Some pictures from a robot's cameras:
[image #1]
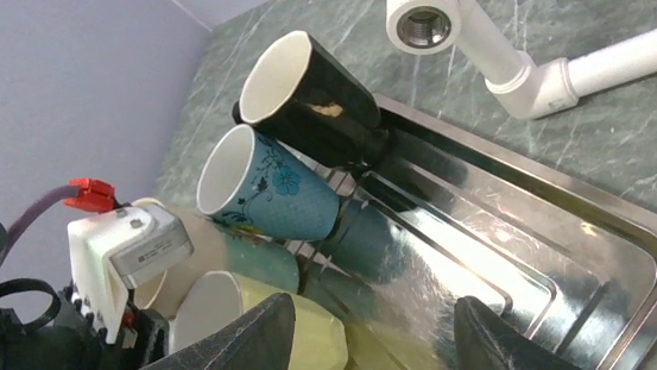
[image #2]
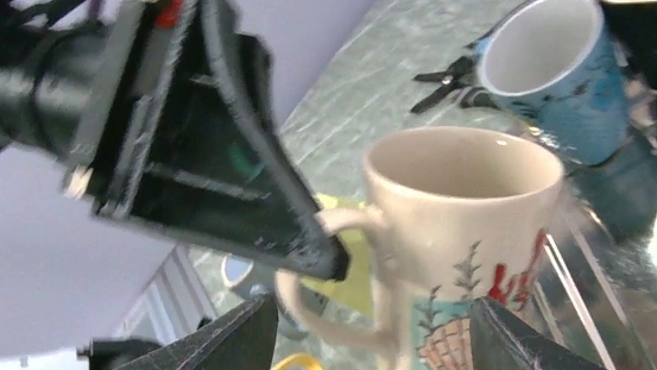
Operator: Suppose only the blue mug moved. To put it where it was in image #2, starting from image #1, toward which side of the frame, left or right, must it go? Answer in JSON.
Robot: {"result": "right"}
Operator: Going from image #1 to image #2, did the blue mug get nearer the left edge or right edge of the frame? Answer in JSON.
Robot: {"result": "right edge"}
